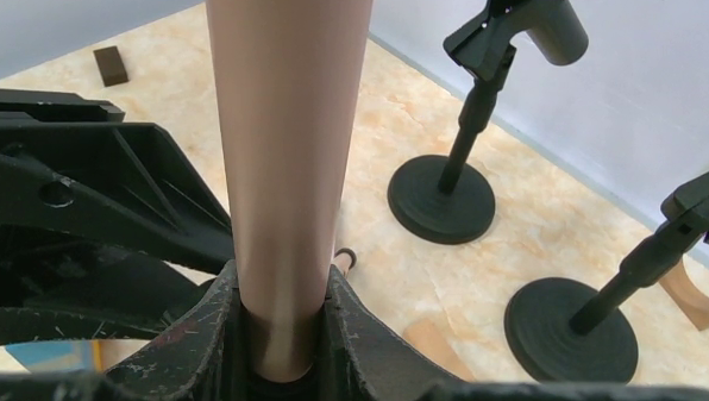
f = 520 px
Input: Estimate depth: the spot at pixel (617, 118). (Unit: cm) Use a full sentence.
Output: The estimated depth of the spot at pixel (617, 118) from the camera is 57.6 centimetres.
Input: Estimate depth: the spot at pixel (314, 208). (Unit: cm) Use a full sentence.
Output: The estimated depth of the spot at pixel (314, 208) from the camera is 8.5 centimetres.
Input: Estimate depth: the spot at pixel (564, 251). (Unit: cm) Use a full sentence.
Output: The estimated depth of the spot at pixel (564, 251) from the camera is 53.2 centimetres.
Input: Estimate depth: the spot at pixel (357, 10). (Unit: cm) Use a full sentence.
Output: The estimated depth of the spot at pixel (357, 10) from the camera is 6.4 centimetres.
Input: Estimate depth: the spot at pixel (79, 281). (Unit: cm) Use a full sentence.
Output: The estimated depth of the spot at pixel (79, 281) from the camera is 16.4 centimetres.
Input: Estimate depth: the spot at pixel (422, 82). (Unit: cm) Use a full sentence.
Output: The estimated depth of the spot at pixel (422, 82) from the camera is 67.3 centimetres.
